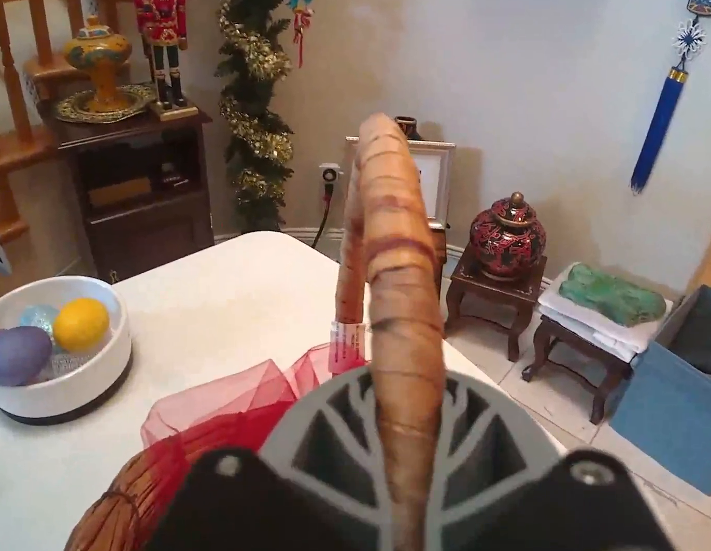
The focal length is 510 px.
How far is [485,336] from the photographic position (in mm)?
1606

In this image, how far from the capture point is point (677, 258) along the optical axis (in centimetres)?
129.3

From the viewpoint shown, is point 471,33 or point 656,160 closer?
point 656,160

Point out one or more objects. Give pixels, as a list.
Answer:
- basket handle (399, 265)

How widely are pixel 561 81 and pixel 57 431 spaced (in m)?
1.331

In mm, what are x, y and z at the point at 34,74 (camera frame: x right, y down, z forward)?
(-810, -488, 1186)

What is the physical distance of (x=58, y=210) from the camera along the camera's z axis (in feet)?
4.557

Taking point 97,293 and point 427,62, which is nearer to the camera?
point 97,293

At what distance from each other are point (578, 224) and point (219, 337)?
1.239m

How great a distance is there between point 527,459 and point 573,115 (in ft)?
4.638

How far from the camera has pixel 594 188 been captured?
4.437 ft

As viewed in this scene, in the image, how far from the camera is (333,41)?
4.692 ft

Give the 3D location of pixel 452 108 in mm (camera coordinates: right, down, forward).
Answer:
(283, -497, 1453)

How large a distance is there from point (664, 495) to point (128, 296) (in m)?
1.313

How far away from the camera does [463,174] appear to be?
5.113 ft

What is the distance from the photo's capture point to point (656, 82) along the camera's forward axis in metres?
1.123

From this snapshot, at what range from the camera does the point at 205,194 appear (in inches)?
50.83

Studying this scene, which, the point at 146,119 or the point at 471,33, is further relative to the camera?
the point at 471,33
